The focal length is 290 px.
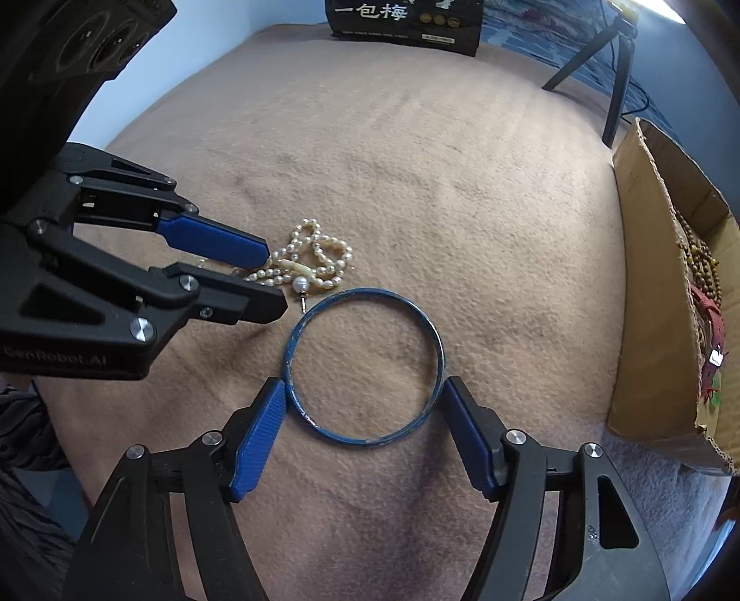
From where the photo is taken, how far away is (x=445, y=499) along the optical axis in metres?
0.096

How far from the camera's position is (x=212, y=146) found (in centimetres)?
19.9

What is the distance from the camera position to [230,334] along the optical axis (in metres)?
0.132

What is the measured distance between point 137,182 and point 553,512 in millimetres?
251

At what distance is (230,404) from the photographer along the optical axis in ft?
0.390

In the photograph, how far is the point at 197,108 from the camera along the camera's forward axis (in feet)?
0.799

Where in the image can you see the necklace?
[308,261]

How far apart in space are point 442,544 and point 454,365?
3.27 inches

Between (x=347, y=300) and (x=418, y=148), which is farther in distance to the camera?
(x=418, y=148)

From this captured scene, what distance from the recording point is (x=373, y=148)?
17.4 cm

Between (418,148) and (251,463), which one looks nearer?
(251,463)

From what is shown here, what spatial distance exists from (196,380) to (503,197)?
0.203 m

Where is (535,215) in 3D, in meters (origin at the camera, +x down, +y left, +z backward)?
(-0.056, -0.104, -0.145)

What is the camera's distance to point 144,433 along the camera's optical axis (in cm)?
11.4

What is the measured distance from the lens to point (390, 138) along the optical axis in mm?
178

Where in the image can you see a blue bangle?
(366, 365)

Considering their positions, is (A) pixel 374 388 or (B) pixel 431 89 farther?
(B) pixel 431 89

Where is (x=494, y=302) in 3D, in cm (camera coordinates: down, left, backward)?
(-0.3, -6.3, -12.7)
